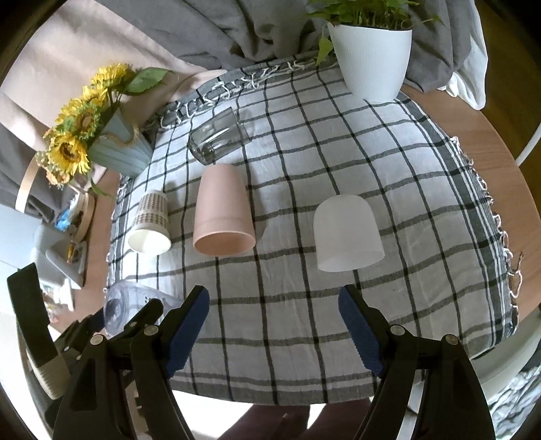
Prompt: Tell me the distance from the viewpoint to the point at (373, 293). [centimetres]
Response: I'd estimate 20.4 cm.

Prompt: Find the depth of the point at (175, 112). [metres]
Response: 0.418 m from the camera.

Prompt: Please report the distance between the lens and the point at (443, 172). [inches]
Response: Approximately 8.4 in.

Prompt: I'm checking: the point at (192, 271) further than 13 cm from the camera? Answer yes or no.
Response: Yes

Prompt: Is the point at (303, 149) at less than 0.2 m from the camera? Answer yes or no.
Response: No

